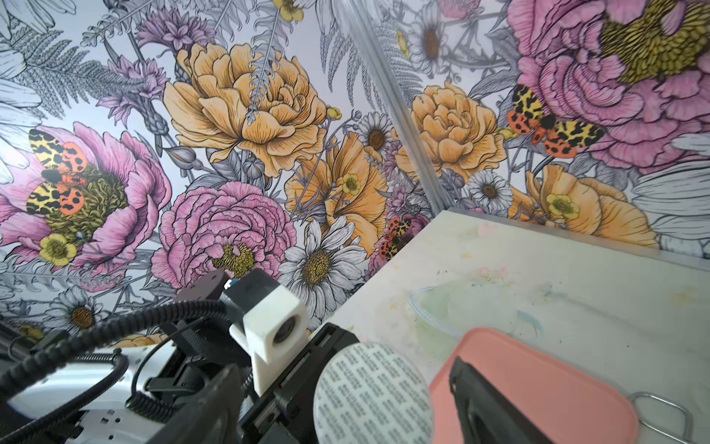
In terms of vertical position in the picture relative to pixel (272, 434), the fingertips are further up.
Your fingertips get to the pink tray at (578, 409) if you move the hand 30.3 centimetres right, 25.3 centimetres down and 13.5 centimetres forward.
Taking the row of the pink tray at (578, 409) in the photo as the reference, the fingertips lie above it.
